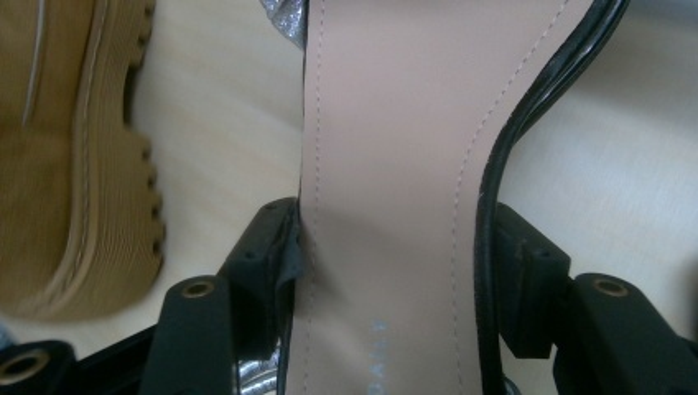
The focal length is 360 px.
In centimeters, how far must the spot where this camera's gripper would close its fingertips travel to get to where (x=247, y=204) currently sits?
9.8

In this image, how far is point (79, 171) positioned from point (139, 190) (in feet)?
0.10

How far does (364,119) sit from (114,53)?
181mm

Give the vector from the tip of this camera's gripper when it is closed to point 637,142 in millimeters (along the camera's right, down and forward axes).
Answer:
(103, -28, 25)

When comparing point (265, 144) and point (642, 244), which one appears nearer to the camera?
point (642, 244)

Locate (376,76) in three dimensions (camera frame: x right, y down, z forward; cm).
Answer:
(0.7, -3.2, 9.5)

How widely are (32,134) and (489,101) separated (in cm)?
18.4

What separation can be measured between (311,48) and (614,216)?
5.06 inches

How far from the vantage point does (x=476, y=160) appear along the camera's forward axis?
8.8cm

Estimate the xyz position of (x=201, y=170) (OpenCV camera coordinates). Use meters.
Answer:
(-0.082, -0.015, 0.200)

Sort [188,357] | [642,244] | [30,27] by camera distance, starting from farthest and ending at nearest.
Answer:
[30,27]
[642,244]
[188,357]

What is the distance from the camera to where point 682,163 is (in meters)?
0.13

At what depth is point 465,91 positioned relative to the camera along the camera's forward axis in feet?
0.29

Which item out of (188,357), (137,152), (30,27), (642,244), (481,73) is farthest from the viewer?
(137,152)

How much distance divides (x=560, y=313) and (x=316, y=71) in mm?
84

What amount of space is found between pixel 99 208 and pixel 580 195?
211mm

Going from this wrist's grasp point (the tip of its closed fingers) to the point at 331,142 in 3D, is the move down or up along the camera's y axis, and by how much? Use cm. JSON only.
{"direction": "up", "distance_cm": 2.2}

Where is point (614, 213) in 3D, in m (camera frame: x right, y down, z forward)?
(0.103, 0.006, 0.137)

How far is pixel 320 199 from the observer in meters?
0.10

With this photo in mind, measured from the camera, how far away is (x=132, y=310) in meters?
0.20

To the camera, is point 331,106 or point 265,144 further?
point 265,144

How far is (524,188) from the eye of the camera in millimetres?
148

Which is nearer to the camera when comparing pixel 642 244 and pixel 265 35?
pixel 642 244

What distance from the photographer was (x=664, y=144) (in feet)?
0.44

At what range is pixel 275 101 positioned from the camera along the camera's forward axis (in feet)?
0.62

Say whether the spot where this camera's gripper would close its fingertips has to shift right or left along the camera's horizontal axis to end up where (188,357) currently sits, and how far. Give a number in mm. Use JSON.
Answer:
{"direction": "left", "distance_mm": 31}

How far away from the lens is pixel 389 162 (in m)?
0.09
